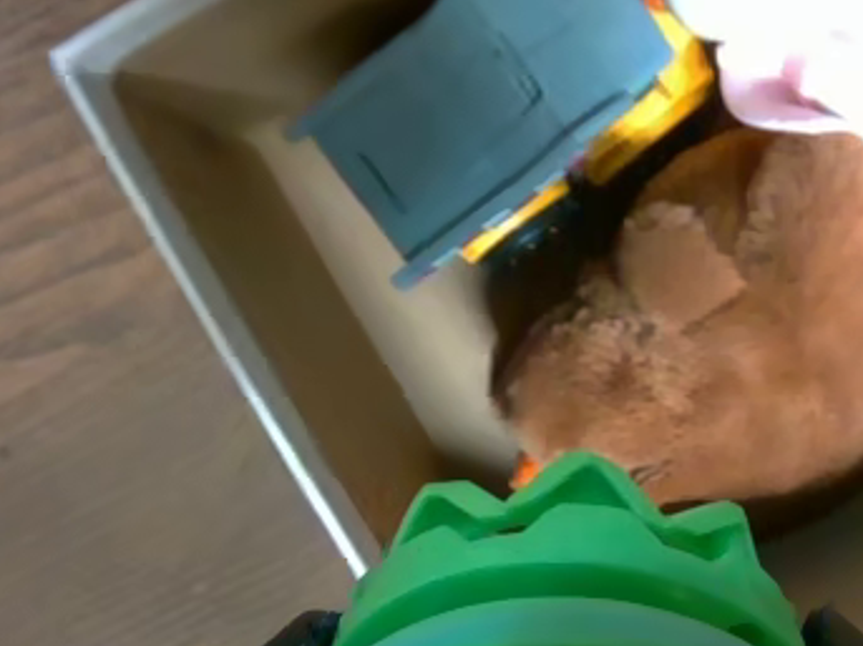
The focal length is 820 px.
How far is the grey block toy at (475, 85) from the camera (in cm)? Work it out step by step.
Physical size ~ 4.4 cm
Edge pixels: (422, 17), (549, 179)
Apparent size = sqrt((549 - 422)**2 + (179 - 17)**2) = 206 px
Depth = focal length * physical size / apparent size = 820 * 4.4 / 206 = 17.5 cm
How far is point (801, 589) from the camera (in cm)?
21.5
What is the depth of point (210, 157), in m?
0.20
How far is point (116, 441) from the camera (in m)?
0.26
